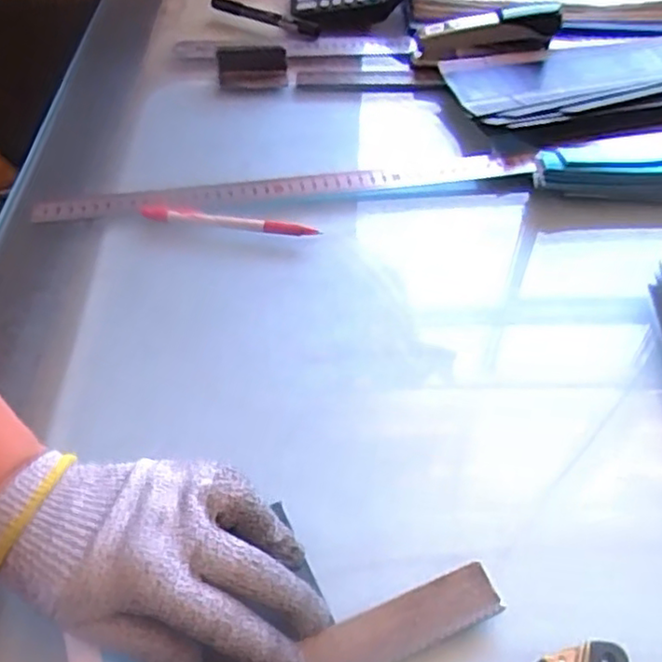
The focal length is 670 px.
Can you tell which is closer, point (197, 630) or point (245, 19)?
point (197, 630)

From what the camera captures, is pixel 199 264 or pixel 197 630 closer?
pixel 197 630

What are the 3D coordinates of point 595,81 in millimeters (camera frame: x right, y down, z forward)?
(275, -260, 695)

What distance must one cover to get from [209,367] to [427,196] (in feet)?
0.853

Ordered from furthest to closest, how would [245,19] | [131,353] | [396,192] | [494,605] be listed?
1. [245,19]
2. [396,192]
3. [131,353]
4. [494,605]

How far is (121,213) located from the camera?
1.807 ft

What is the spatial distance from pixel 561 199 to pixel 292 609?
1.397 ft

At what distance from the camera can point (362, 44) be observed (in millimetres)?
753

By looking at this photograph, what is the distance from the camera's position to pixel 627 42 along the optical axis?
0.798 m

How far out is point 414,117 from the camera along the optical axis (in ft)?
2.161

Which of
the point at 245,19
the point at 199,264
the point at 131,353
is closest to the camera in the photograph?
the point at 131,353

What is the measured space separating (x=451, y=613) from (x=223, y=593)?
0.118 m

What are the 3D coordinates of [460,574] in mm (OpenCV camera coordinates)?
(68, 129, 352)

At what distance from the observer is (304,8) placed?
803 mm

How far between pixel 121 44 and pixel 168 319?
0.451m

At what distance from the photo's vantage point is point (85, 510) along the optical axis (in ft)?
1.069

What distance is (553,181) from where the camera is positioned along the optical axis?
0.574 metres

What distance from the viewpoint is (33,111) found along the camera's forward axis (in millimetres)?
1760

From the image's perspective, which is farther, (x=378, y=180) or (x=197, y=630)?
(x=378, y=180)

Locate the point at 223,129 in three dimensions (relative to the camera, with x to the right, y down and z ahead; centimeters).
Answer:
(-10.5, -19.7, 65.2)

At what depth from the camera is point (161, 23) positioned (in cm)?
78.6

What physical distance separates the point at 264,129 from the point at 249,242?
0.520ft

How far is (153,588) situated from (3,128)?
184.3 centimetres
